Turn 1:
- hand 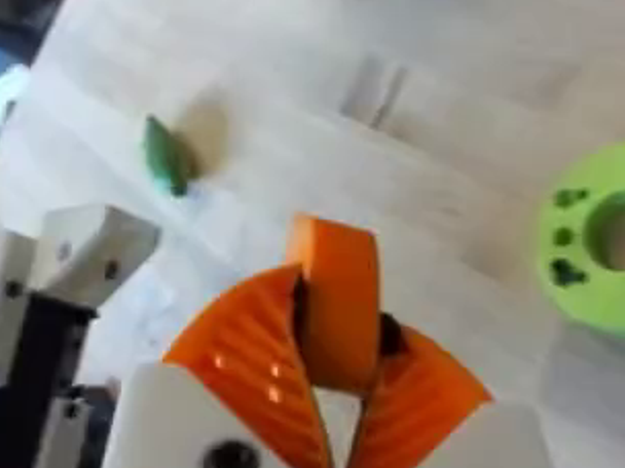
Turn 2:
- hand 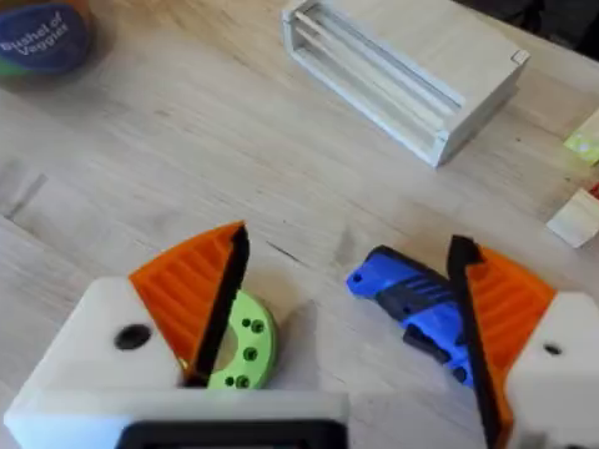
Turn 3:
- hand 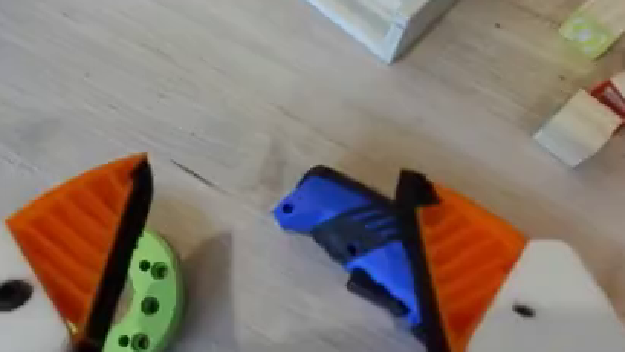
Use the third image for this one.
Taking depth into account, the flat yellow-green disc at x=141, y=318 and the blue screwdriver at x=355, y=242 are 120 mm apart.
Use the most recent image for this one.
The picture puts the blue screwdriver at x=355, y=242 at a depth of 302 mm.
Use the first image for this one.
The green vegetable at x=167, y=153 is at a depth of 600 mm.
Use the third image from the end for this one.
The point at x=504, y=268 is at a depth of 387 mm.
